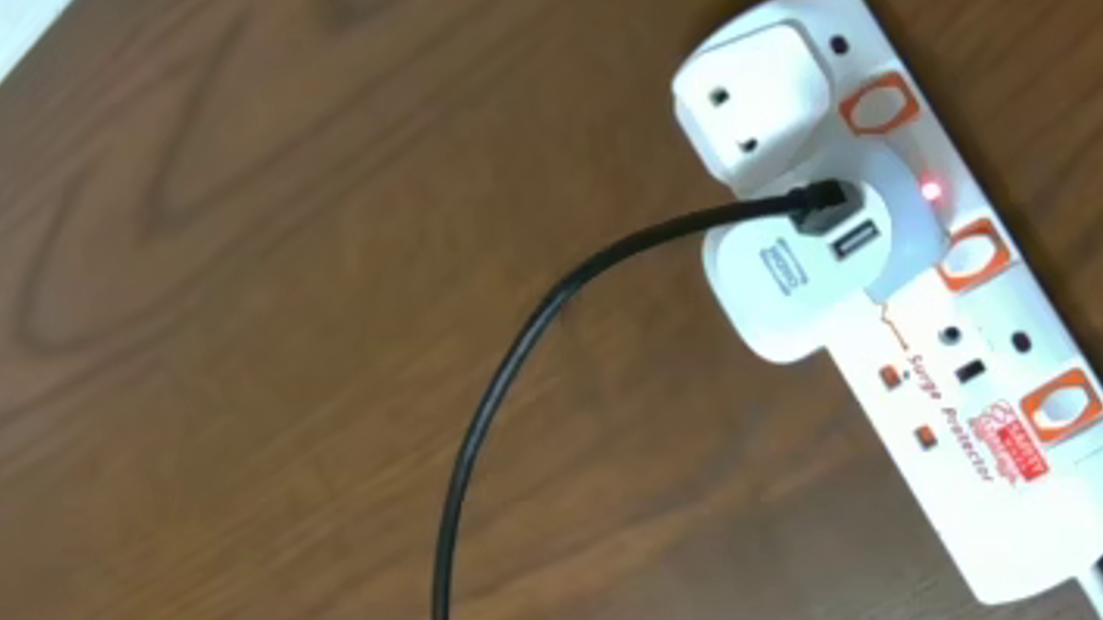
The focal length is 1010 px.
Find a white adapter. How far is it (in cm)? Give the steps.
Location: (802, 107)
Opposite edges: (718, 33), (1060, 580)
Apparent size = √((1060 - 718)² + (580 - 33)²) = 645 px
Physical size ≈ 20.5 cm
Distance = focal length × physical size / apparent size = 1010 × 20.5 / 645 = 32.1 cm
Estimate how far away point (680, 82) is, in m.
0.330
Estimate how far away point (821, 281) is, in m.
0.294
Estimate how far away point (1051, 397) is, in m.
0.308
